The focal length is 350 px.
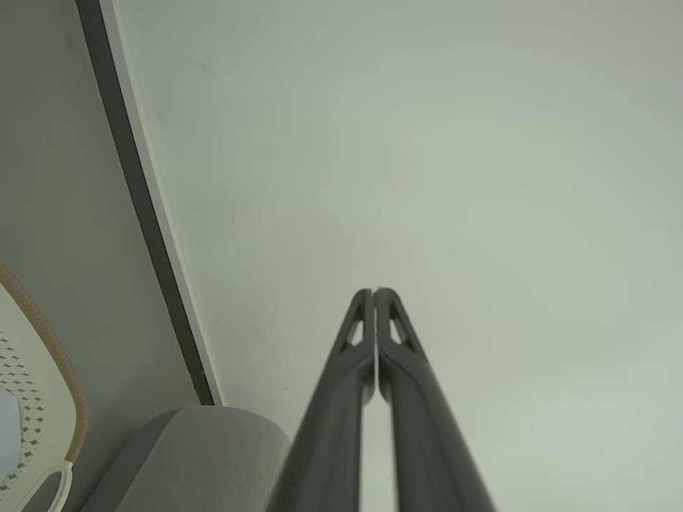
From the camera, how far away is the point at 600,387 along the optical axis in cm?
81.0

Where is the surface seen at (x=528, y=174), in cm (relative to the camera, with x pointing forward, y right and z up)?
(61.1, 34.1, 14.9)

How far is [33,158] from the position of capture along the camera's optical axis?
519 millimetres

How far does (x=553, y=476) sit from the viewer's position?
3.233 ft

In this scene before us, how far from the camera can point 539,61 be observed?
1.753 feet

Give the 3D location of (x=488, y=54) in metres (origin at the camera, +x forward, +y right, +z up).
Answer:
(0.540, 0.233, 0.321)

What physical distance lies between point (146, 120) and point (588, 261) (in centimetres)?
89.3

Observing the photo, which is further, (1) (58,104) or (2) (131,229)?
(2) (131,229)

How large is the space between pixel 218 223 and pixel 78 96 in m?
0.301

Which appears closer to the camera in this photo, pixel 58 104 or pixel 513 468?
pixel 58 104

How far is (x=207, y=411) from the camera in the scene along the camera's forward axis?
2.367 ft

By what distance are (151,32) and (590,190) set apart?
2.652ft

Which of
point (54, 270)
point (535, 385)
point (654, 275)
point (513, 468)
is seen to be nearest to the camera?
point (54, 270)

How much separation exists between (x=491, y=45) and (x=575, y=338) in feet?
2.125

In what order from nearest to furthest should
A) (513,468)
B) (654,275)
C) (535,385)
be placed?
1. (654,275)
2. (535,385)
3. (513,468)

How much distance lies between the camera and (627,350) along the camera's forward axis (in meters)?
0.750

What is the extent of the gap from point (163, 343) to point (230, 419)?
10.20 inches

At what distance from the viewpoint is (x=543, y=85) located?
21.57 inches

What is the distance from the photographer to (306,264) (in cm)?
74.6

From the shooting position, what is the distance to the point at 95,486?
613 mm

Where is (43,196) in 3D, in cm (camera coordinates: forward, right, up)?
(53.6, -44.4, 8.9)

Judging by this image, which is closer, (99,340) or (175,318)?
(99,340)

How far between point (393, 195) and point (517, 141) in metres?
0.237
